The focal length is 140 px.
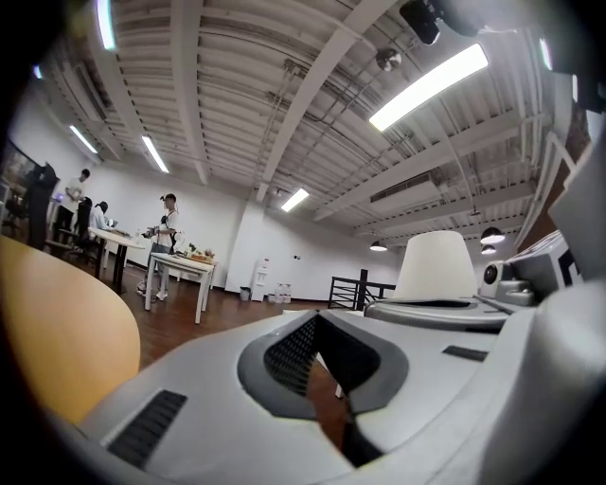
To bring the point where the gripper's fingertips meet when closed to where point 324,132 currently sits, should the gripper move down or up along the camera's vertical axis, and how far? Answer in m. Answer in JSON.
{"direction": "up", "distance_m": 1.640}

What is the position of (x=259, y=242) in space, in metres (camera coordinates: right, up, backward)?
(-1.445, -0.135, -3.758)

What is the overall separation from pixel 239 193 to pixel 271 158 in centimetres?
206.2

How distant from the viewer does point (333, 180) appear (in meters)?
2.974

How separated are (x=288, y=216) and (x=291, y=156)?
201.9cm

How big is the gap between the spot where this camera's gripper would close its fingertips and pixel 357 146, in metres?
2.509

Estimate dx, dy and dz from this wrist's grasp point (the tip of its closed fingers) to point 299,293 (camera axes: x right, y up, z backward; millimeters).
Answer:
(-404, -1616, -4024)

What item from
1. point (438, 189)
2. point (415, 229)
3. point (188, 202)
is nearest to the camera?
point (438, 189)

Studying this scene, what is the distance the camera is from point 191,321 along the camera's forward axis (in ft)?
4.446

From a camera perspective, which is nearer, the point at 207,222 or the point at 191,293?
the point at 191,293

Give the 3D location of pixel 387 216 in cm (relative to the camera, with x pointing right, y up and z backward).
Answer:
(227.8, 65.7, -404.2)

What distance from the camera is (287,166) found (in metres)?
2.740

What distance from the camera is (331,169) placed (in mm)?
2639

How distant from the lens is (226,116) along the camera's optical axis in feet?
5.375

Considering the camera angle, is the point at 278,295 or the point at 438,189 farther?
the point at 278,295

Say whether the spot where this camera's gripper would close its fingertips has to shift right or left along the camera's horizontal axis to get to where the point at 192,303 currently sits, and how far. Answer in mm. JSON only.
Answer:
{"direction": "left", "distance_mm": 2047}

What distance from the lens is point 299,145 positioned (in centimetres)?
217.0

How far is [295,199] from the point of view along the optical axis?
2828mm

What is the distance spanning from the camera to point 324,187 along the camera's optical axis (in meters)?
3.293

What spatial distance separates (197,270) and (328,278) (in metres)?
3.855

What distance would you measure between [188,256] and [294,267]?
2708 mm

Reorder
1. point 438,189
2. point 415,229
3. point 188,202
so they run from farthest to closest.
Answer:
1. point 415,229
2. point 188,202
3. point 438,189

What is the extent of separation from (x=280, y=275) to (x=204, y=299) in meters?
2.228

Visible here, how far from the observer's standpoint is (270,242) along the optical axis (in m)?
3.904

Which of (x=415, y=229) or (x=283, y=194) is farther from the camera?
(x=415, y=229)

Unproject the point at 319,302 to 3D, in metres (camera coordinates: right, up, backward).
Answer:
(0.216, -2.080, -4.344)

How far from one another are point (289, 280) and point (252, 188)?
2.851m
